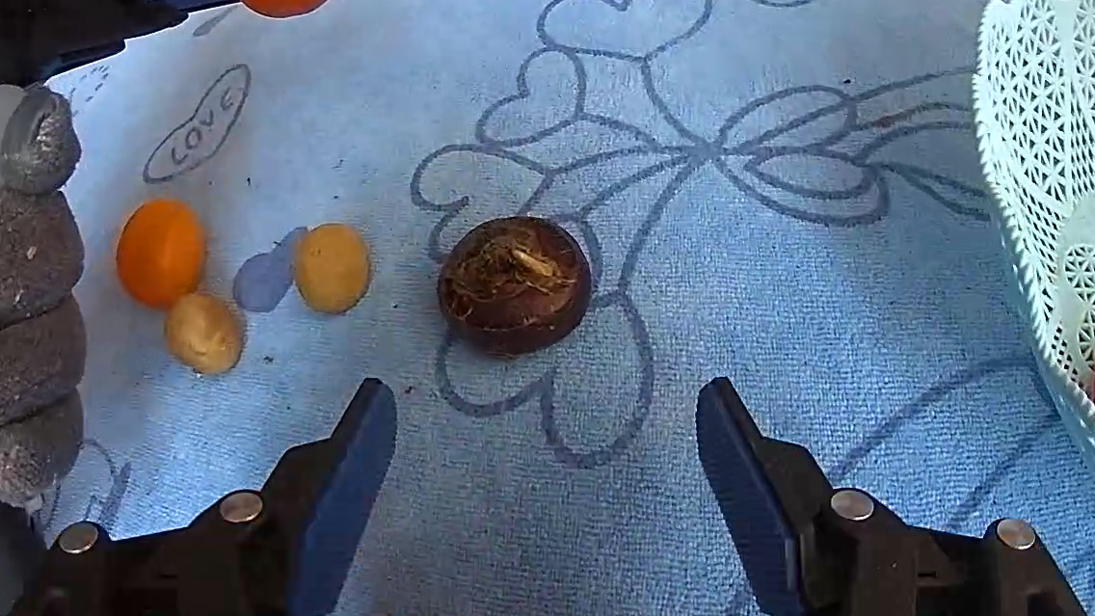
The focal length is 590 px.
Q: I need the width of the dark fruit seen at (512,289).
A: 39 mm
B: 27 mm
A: A
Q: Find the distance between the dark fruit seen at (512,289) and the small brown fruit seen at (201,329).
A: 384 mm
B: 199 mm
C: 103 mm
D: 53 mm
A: C
